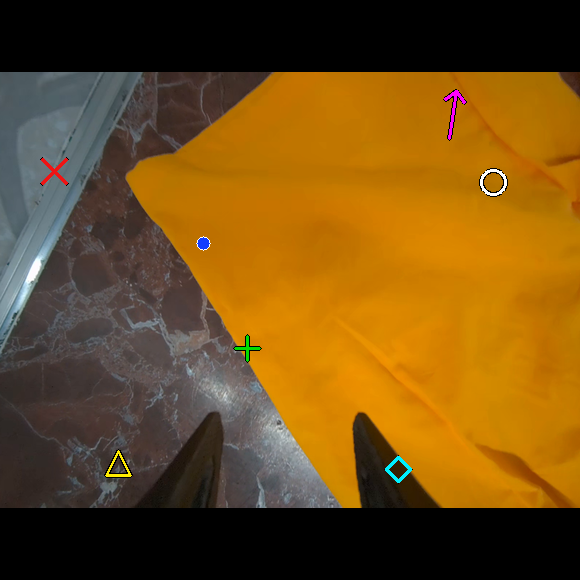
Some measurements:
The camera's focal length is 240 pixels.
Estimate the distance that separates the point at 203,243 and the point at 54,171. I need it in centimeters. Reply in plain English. The point at 203,243 and the point at 54,171 sit about 19.4 cm from each other.
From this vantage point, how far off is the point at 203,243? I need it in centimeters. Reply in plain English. In camera coordinates, the point at 203,243 has a depth of 19.5 cm.
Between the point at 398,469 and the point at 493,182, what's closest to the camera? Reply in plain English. Of the point at 493,182 and the point at 398,469, the one nearer the lens is the point at 398,469.
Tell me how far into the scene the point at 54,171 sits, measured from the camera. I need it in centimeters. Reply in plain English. The depth of the point at 54,171 is 24.7 cm.
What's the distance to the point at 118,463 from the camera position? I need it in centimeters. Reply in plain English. The distance from the camera to the point at 118,463 comes out to 20.6 cm.
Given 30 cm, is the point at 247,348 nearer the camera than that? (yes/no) yes
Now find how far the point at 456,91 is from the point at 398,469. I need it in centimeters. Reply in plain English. Taking depth into account, the point at 398,469 and the point at 456,91 are 24.1 cm apart.
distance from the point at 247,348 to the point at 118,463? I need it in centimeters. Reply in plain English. In the real scene, the point at 247,348 and the point at 118,463 are separated by 14.5 cm, point to point.
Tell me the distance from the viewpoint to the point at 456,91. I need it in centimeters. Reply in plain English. Measured from the camera, the point at 456,91 is 18.4 cm away.
